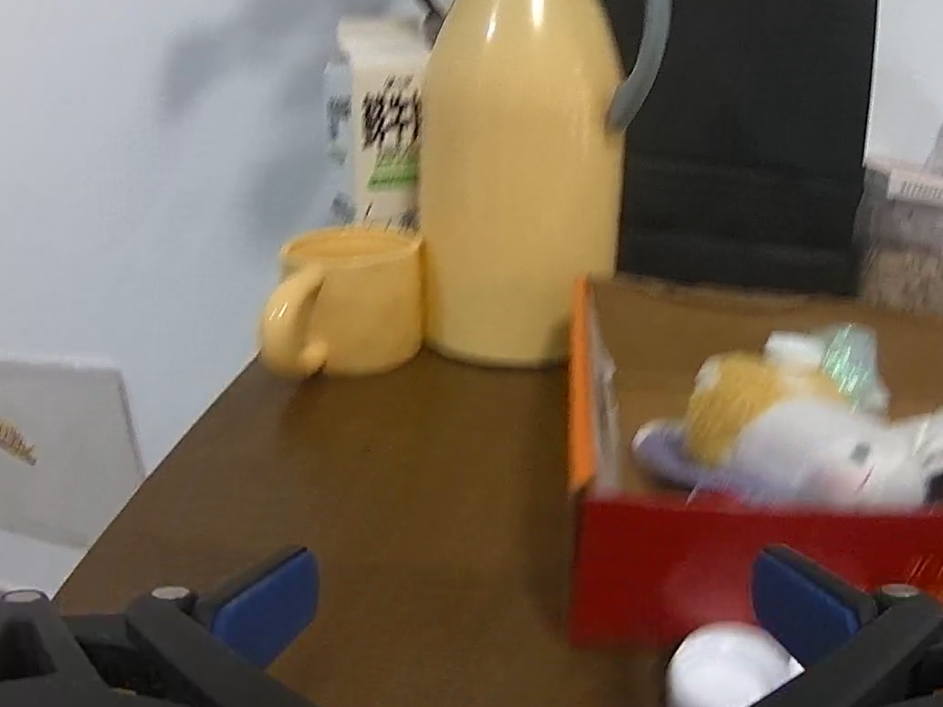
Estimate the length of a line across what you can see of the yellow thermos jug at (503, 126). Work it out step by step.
Real span ≈ 13.1 cm
Edges: (423, 108), (622, 153)
Apparent span = √((622 − 423)² + (153 − 108)²) = 204 px
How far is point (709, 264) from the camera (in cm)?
56.7
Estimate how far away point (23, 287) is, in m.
0.730
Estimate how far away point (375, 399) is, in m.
0.407
